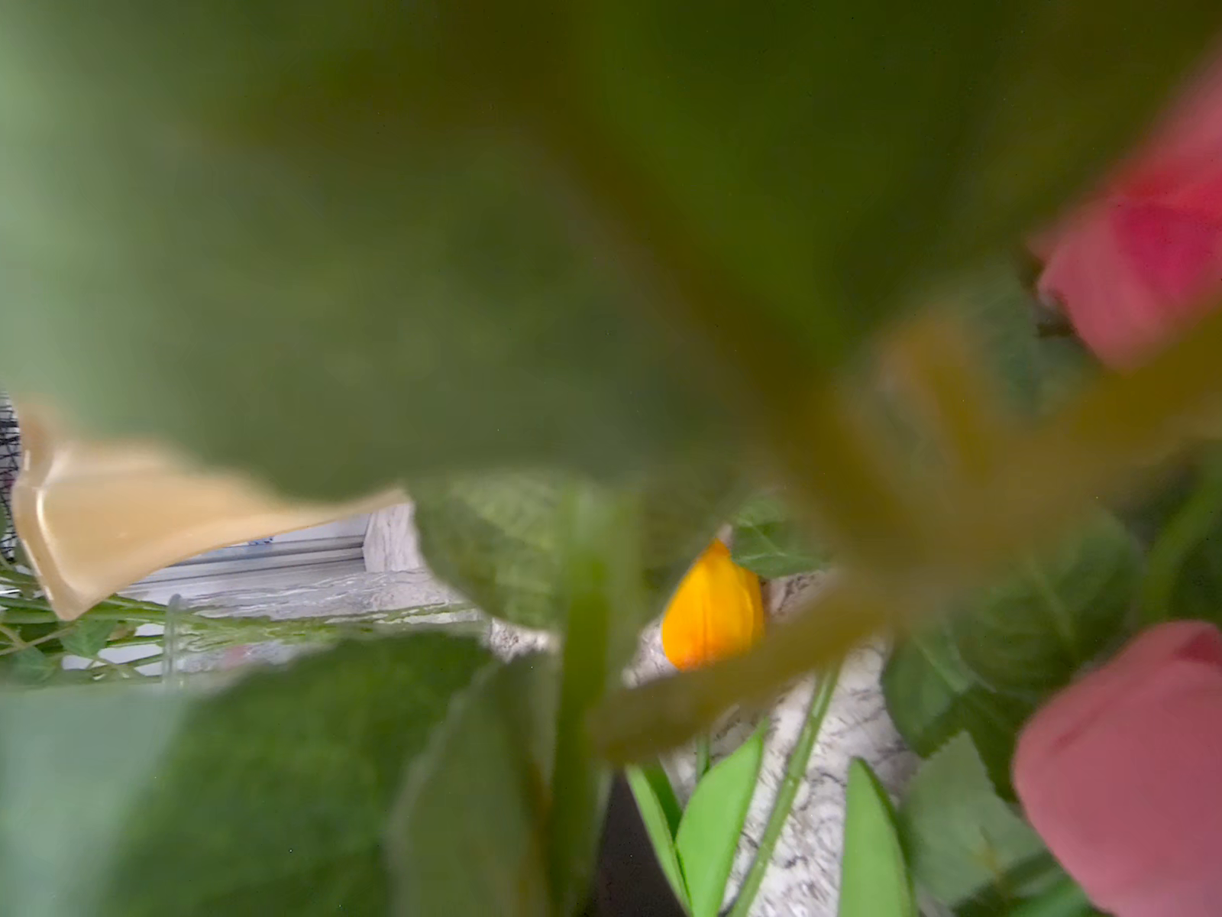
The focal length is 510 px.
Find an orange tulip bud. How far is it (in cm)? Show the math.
Position in the image: (716, 608)
Edge pixels: (670, 661), (753, 571)
Apparent size = sqrt((753 - 670)^2 + (661 - 571)^2) = 122 px
Actual size ≈ 4.1 cm
Distance = focal length * actual size / apparent size = 510 * 4.1 / 122 = 17.1 cm
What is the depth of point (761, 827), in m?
0.183
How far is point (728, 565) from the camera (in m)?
0.172
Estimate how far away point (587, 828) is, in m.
0.065
